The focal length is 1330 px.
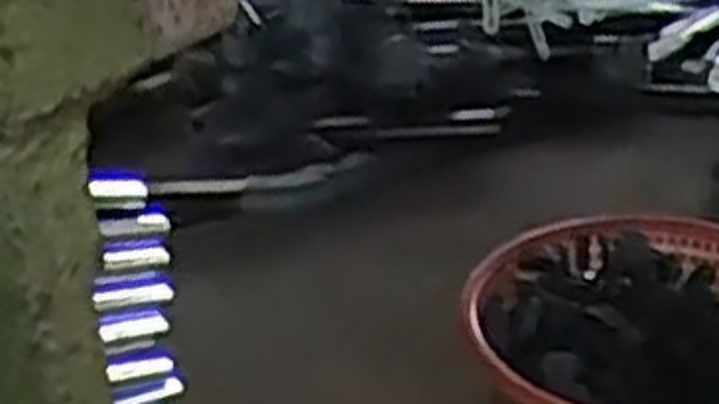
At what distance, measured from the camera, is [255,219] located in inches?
50.57

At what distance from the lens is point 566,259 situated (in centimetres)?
112.6

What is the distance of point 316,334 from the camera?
1303 mm

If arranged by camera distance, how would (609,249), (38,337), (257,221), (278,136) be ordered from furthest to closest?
(278,136) > (257,221) > (609,249) > (38,337)

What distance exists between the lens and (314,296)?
1.31 m

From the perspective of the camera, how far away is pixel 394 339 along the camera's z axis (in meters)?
1.33

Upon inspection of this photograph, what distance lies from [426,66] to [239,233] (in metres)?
0.34

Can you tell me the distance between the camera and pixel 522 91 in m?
1.48

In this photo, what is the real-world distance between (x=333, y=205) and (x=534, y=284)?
11.05 inches

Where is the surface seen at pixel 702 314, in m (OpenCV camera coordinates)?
(0.292, 0.096, 1.124)

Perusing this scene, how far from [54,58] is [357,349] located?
1155mm

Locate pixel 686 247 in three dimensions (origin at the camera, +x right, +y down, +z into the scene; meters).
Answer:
(0.287, 0.040, 1.160)

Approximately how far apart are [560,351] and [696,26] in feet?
2.84

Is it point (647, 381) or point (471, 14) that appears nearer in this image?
point (647, 381)

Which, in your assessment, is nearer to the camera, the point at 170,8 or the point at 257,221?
the point at 170,8

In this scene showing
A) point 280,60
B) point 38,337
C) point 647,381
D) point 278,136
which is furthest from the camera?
point 280,60

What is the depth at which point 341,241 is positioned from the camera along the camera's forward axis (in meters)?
1.32

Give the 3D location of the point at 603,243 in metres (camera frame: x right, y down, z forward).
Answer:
(0.211, 0.036, 1.144)

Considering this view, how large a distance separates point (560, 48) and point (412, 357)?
47.3 cm

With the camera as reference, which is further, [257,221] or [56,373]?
[257,221]

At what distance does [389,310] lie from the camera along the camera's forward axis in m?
1.34

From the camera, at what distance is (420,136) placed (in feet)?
4.67

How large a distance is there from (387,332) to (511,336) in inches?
11.37
